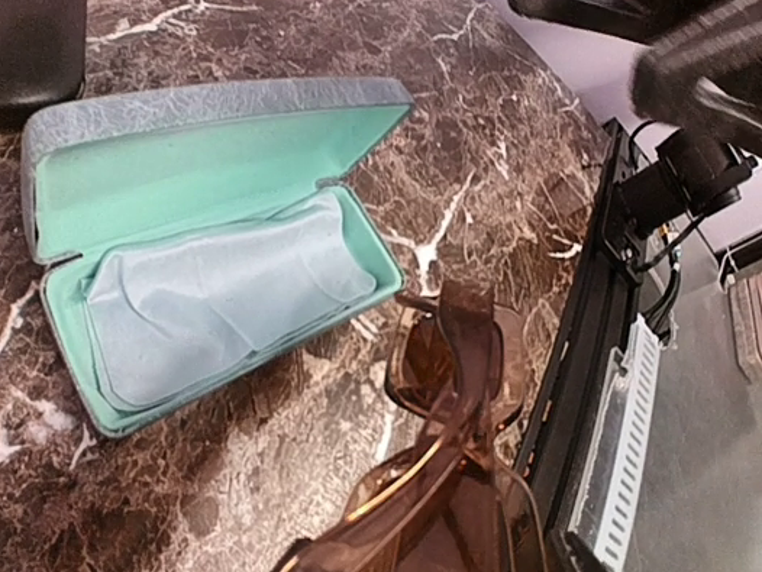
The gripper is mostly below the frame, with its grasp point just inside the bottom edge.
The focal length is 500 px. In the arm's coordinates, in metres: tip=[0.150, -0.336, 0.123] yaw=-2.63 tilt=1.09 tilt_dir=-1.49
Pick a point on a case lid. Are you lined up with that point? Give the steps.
Case lid: pixel (145, 164)
Where the gripper would land if lowered vertically: (437, 559)
Error right in the image ≈ -0.078 m
Error up in the image ≈ 0.117 m
Image right, in the arm's axes = (cos(yaw), sin(yaw)) = (cos(-2.63), sin(-2.63)) = (-0.872, -0.490)
Image up, in the arm's axes = (-sin(yaw), cos(yaw)) = (0.490, -0.872)
Move = error right * image right + error up * image up = -0.078 * (-0.872, -0.490) + 0.117 * (0.490, -0.872) = (0.125, -0.064) m
New position = tip + move = (0.150, -0.336) + (0.125, -0.064) = (0.275, -0.400) m
Length of the move = sqrt(0.125^2 + (-0.064)^2) = 0.140 m
Lined up (within 0.02 m)? 0.140 >= 0.02, so no
